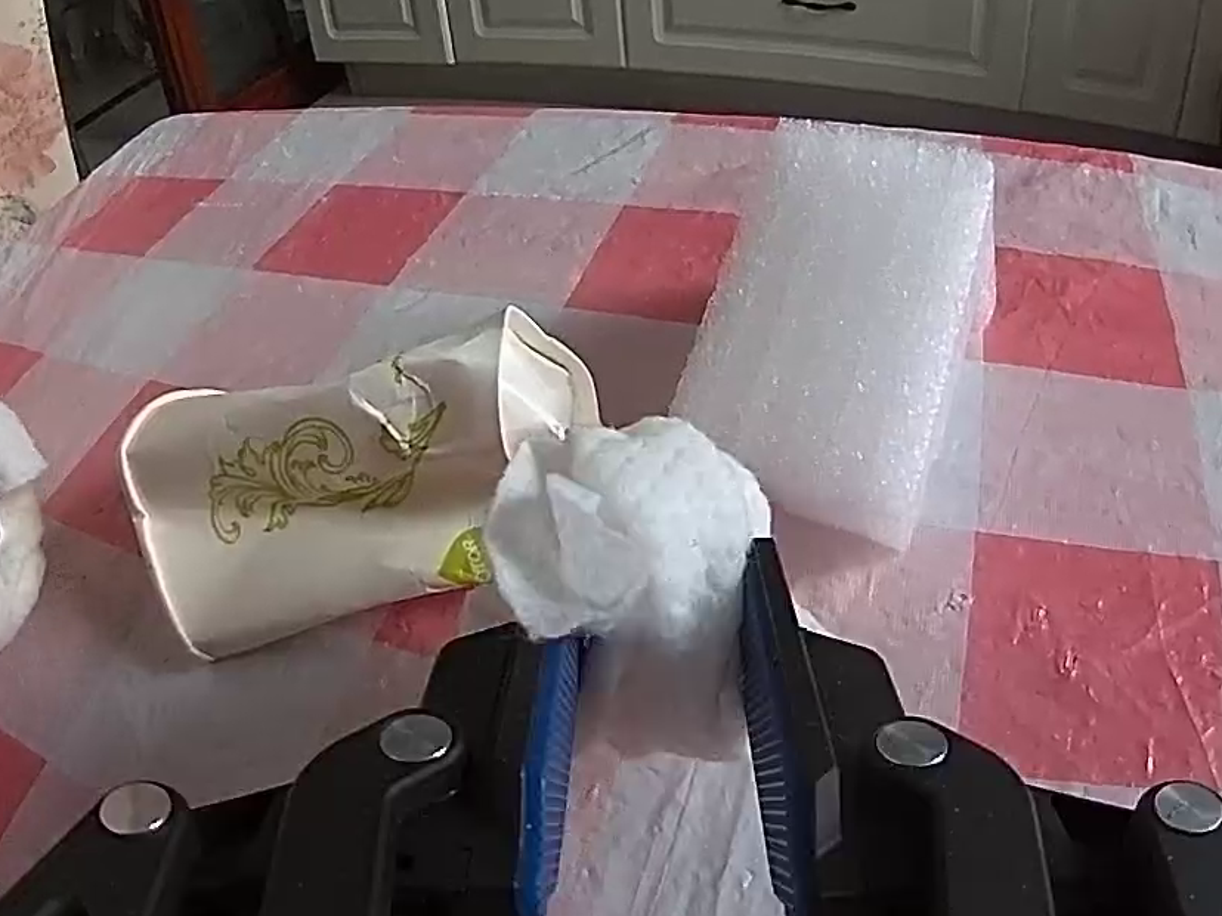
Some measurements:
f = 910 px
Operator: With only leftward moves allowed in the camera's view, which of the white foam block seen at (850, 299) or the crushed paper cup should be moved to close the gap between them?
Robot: the white foam block
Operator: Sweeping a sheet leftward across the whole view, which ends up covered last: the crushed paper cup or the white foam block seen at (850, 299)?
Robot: the crushed paper cup
